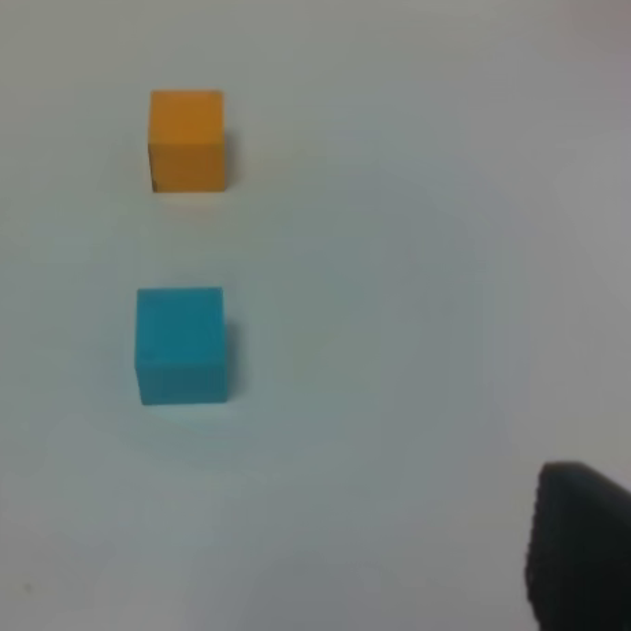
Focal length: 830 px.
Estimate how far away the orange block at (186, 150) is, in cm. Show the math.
Physical span ≈ 5.6 cm
Opposite edges: (186, 91), (186, 190)
Span in the image = 190 − 91 = 99 px
Distance from the camera = focal length × physical span ÷ span in the image = 830 × 5.6 ÷ 99 = 46.9 cm
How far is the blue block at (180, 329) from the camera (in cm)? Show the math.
Physical span ≈ 5.5 cm
Opposite edges: (179, 289), (182, 403)
Span in the image = √((182 − 179)² + (403 − 289)²) = 114 px
Distance from the camera = focal length × physical span ÷ span in the image = 830 × 5.5 ÷ 114 = 40.0 cm
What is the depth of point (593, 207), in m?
0.481
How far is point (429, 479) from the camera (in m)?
0.383
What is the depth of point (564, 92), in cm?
53.9
